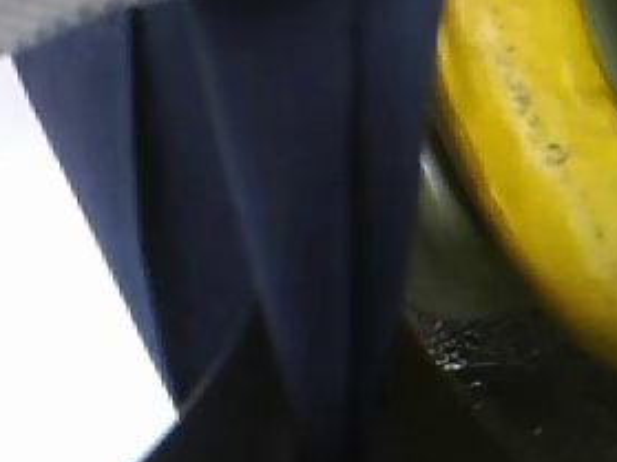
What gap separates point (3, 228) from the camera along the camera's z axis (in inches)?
11.74

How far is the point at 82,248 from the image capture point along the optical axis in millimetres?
304

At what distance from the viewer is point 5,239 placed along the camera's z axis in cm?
29.9

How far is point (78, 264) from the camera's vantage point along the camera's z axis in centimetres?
30.6

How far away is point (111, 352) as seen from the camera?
12.39 inches

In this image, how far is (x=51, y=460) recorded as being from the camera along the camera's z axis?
32.0cm
